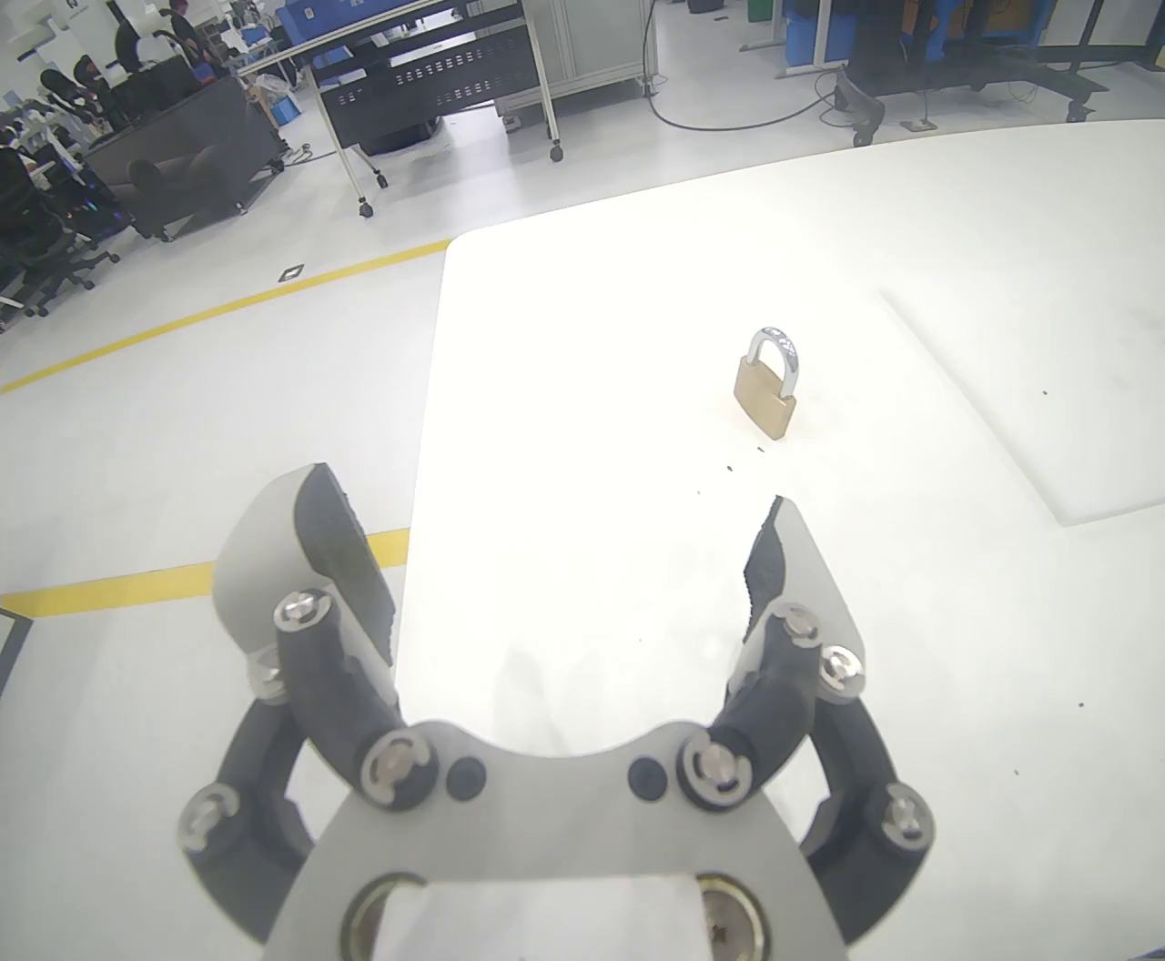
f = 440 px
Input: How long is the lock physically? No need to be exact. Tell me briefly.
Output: Lengthwise, the lock comes in at around 60 millimetres.
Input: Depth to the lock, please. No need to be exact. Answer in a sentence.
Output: Looking through the camera, the lock is about 251 millimetres away.
